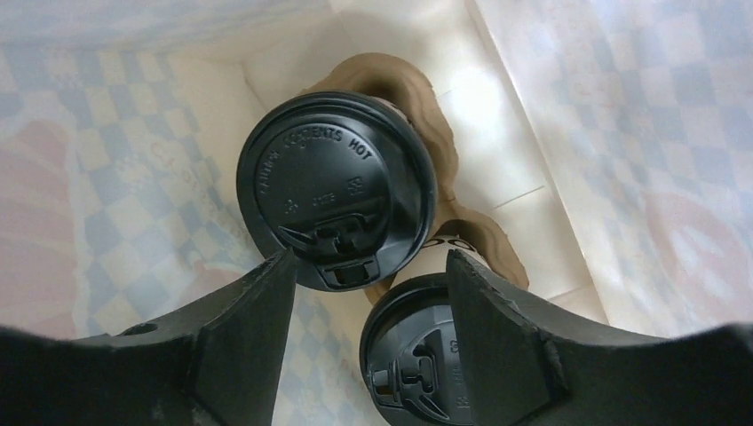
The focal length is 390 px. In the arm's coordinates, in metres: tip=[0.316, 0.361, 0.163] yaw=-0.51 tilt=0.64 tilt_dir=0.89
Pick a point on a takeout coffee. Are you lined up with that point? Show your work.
Takeout coffee: at (333, 191)
Going straight down, the gripper lands at: (367, 247)
Gap right in the image ≈ -0.014 m
Gap up in the image ≈ 0.024 m
Image right, in the arm's axes = (cos(yaw), sin(yaw)) = (cos(-0.51), sin(-0.51)) = (0.873, -0.488)
Image up, in the arm's axes = (-sin(yaw), cos(yaw)) = (0.488, 0.873)
Move = gap right × image right + gap up × image up = -0.014 × (0.873, -0.488) + 0.024 × (0.488, 0.873) = (-0.001, 0.028) m
Target = tip + move = (0.316, 0.361) + (-0.001, 0.028) = (0.315, 0.389) m
Distance to move = √((-0.001)² + 0.028²) = 0.028 m
Lined up (within 0.02 m)? 0.028 ≥ 0.02, so no
